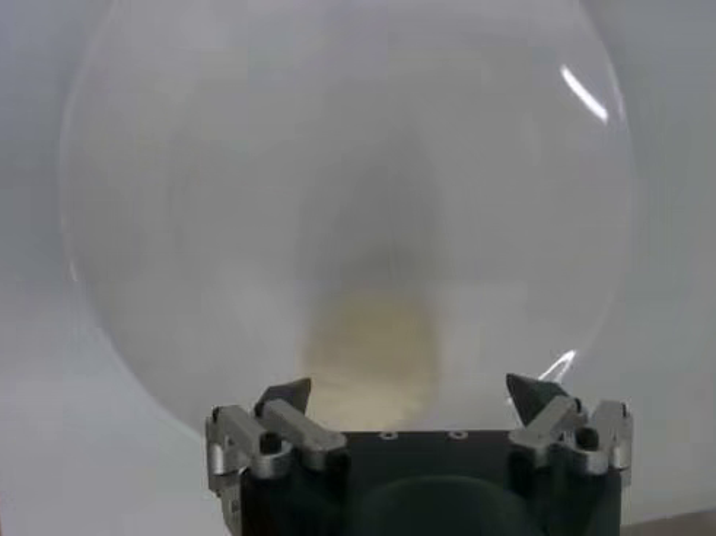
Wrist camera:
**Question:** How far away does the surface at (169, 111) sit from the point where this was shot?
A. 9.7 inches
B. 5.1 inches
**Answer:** A

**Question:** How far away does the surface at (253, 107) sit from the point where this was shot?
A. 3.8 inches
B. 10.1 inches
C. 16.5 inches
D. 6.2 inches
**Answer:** B

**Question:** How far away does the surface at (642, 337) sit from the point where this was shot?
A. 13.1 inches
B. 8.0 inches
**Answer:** A

